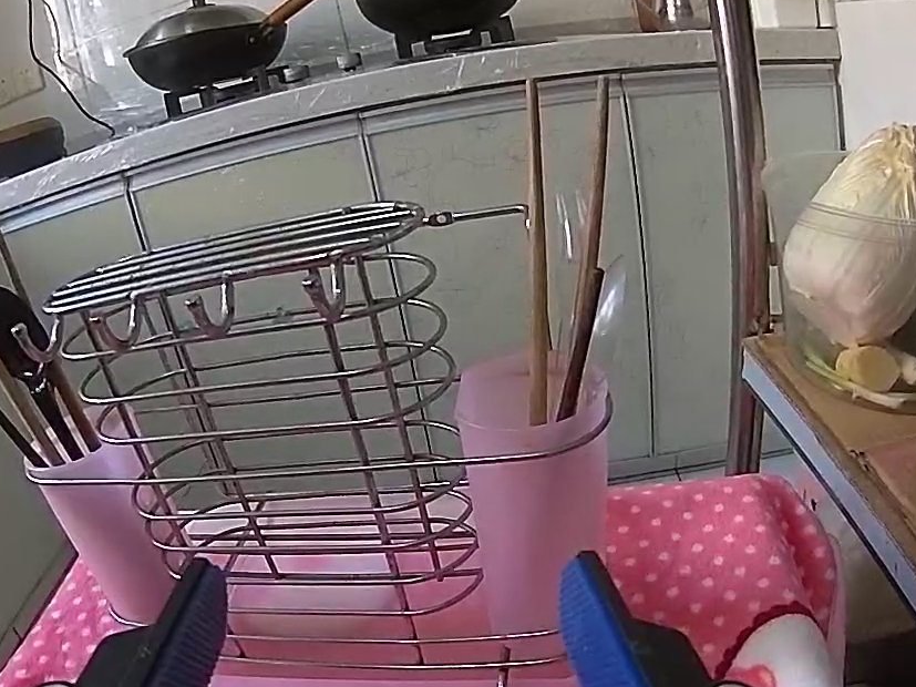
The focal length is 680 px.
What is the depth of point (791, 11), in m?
0.821
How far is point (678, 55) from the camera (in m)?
0.863
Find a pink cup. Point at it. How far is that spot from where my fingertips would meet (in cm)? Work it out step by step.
Where the fingertips would meet: at (399, 578), depth ≈ 12.9 cm
Pink cup: at (541, 508), depth ≈ 24.9 cm
Forward = object depth - fingertip depth = 24.9 - 12.9 = 12.0 cm
Right of the fingertips ≈ 5.4 cm
Down from the fingertips ≈ 0.7 cm
Straight-line distance = √(forward² + right² + down²) = √(12.0² + 5.4² + 0.7²) = 13.2 cm
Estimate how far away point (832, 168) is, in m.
0.479
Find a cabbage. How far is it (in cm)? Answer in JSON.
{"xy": [861, 262], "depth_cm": 37.9}
